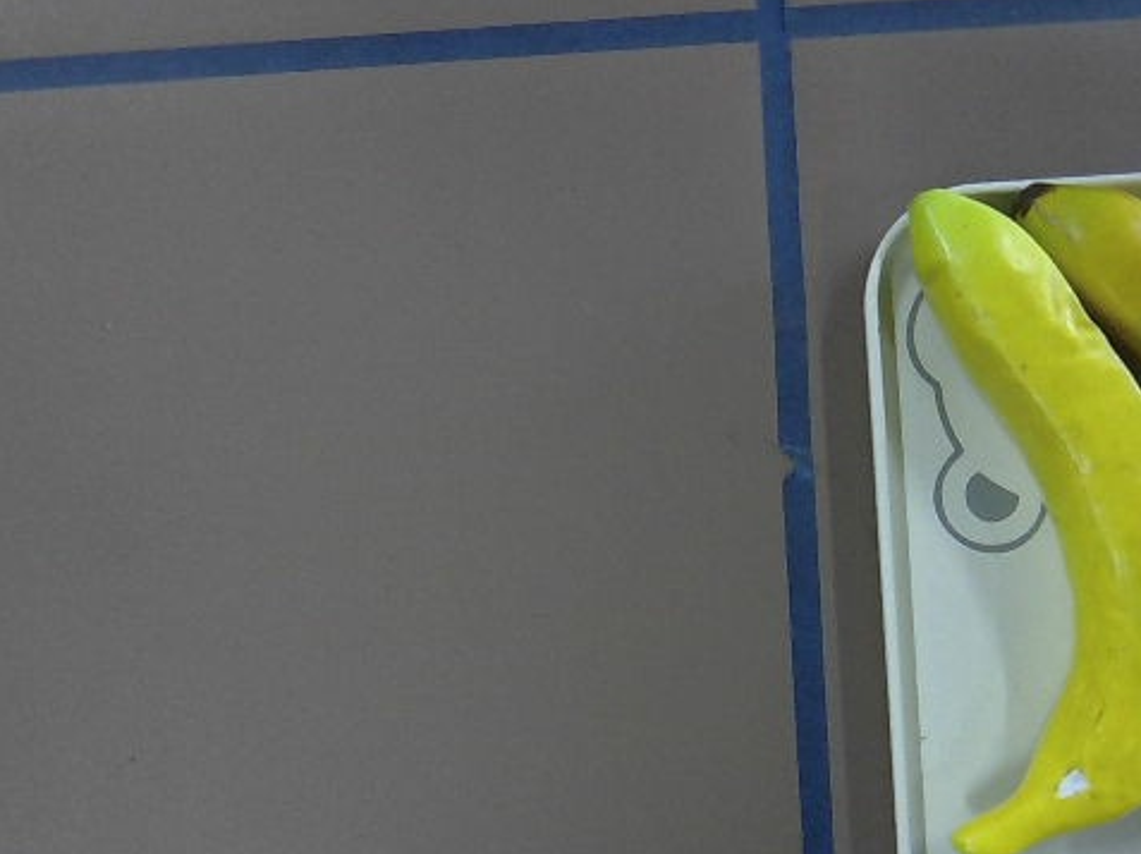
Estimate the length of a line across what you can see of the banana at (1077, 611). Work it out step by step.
True size ≈ 16.1 cm
Edge pixels: (1052, 265), (1093, 823)
Apparent size = √((1093 − 1052)² + (823 − 265)²) = 560 px
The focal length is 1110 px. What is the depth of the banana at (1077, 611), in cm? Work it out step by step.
Distance from the camera = focal length × true size / apparent size = 1110 × 16.1 / 560 = 31.9 cm
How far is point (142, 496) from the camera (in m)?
0.353
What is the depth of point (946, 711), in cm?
34.8
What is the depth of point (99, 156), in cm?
35.2
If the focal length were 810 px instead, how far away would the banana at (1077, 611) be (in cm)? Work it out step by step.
Distance from the camera = focal length × true size / apparent size = 810 × 16.1 / 560 = 23.3 cm
